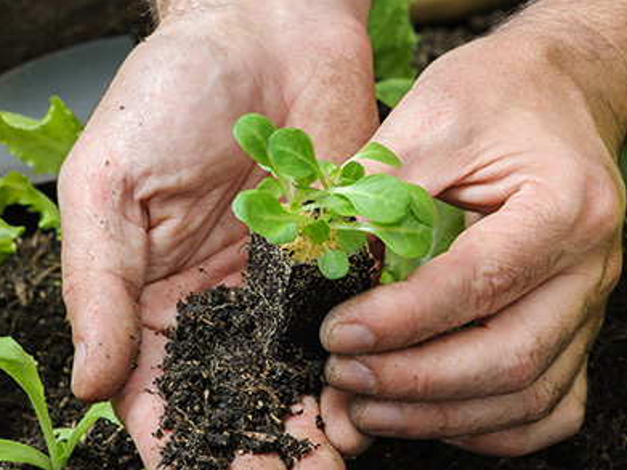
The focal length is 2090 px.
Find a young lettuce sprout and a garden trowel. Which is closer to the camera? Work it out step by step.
Young lettuce sprout: at (327, 199), depth ≈ 59.9 cm
Garden trowel: at (100, 60), depth ≈ 92.7 cm
Depths: 59.9 < 92.7
Answer: young lettuce sprout
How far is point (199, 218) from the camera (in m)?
0.682
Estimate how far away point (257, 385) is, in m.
0.631
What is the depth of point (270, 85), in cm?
70.3
